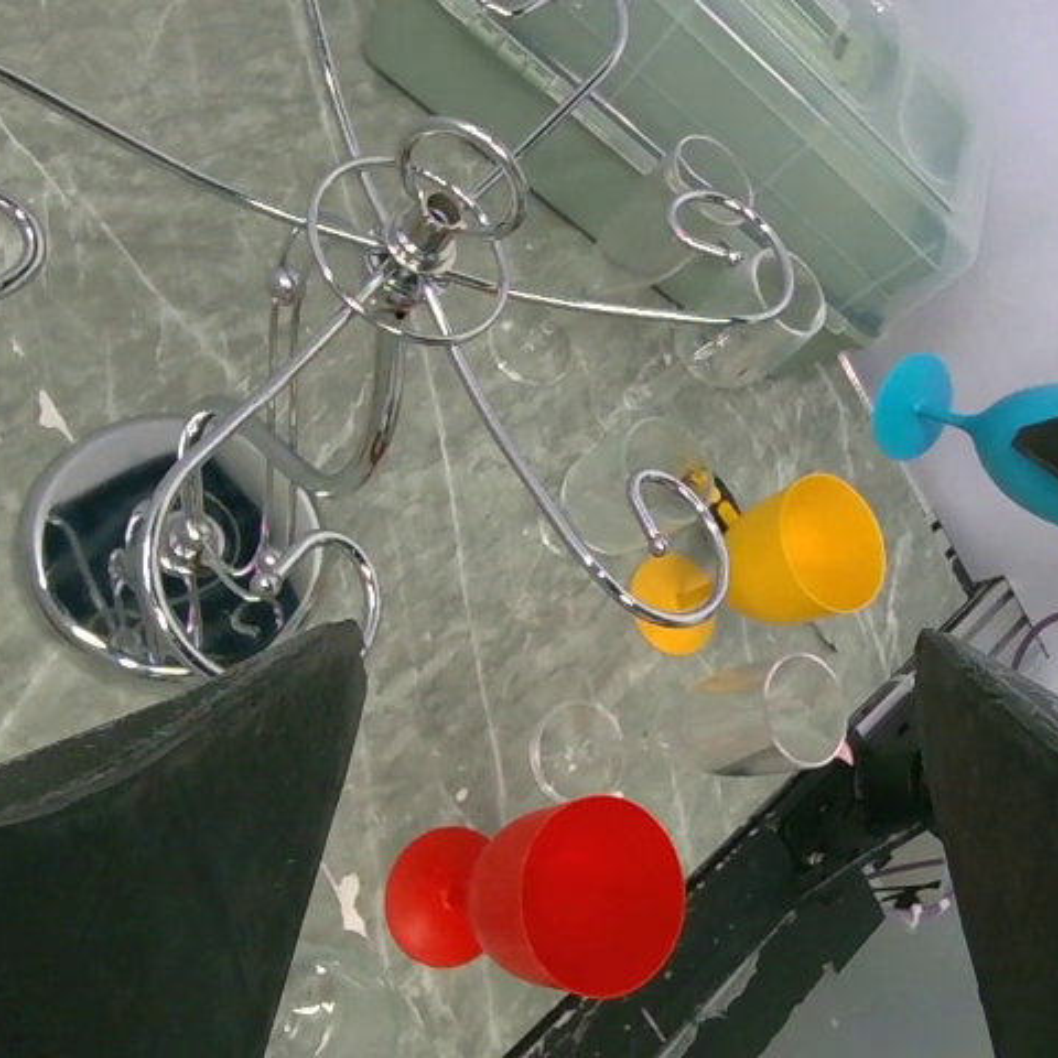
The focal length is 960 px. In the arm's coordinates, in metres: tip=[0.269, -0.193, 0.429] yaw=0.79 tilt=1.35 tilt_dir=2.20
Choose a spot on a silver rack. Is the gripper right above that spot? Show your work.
Silver rack: at (219, 512)
Spot straight below the gripper: (167, 842)
Offset right in the picture ~ -0.011 m, after correcting for the viewing angle (in raw pixels, the point is right of the landing spot)
Offset up in the picture ~ 0.163 m
Picture right, in the arm's axes = (cos(yaw), sin(yaw)) = (cos(0.79), sin(0.79)) = (0.704, 0.710)
Picture up, in the arm's axes = (-sin(yaw), cos(yaw)) = (-0.710, 0.704)
Move = offset right * picture right + offset up * picture up = -0.011 * (0.704, 0.710) + 0.163 * (-0.710, 0.704) = (-0.123, 0.107) m
Target = tip + move = (0.269, -0.193) + (-0.123, 0.107) = (0.146, -0.086) m
Distance to move = sqrt((-0.123)**2 + 0.107**2) = 0.163 m
Lined up (within 0.02 m)? 0.163 >= 0.02, so no
